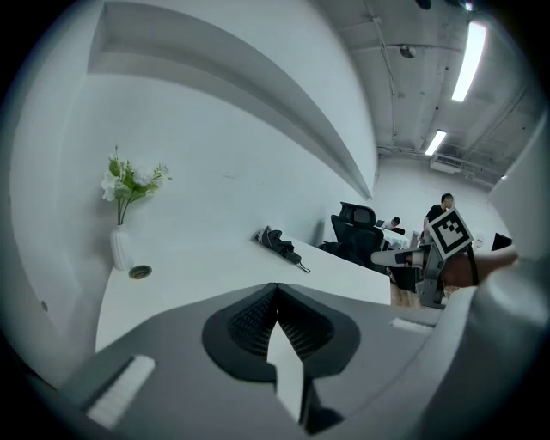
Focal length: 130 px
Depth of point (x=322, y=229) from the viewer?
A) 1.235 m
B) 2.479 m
A
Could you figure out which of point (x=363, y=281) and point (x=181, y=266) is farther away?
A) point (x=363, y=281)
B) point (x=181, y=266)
A
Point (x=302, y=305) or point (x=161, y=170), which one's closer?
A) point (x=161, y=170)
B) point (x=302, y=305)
B
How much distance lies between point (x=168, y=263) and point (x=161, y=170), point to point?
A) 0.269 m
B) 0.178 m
A
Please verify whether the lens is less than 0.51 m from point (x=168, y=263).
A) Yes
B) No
A
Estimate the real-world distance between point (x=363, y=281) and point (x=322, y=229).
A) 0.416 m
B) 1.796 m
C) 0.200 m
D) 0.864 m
D
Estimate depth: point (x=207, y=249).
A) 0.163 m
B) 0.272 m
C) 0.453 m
C
